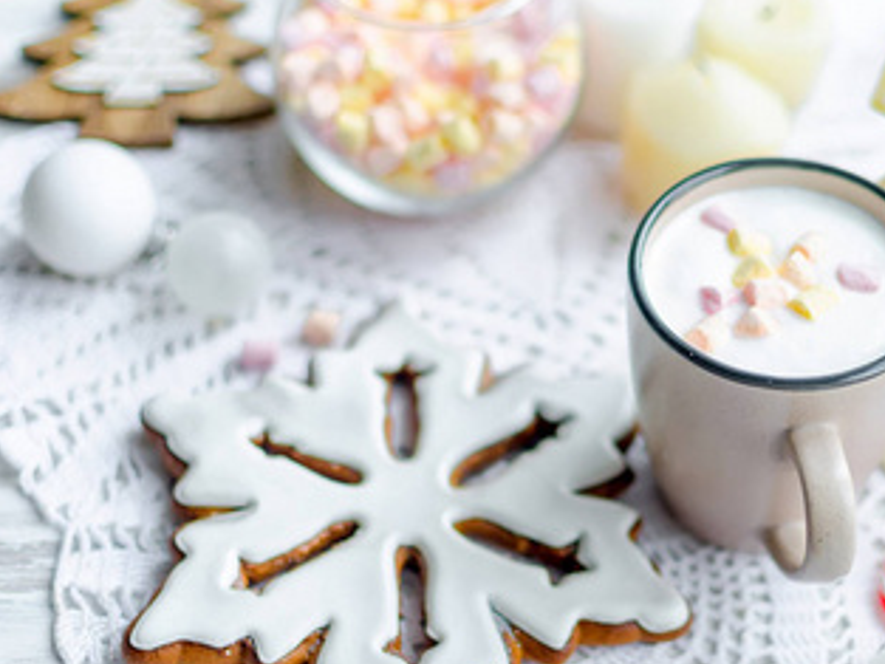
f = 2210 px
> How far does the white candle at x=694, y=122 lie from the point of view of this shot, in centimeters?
63.4
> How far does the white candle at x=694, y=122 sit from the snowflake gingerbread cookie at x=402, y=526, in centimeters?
15.4
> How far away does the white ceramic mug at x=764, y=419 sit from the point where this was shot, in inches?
20.6
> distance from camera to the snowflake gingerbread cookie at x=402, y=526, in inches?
22.1
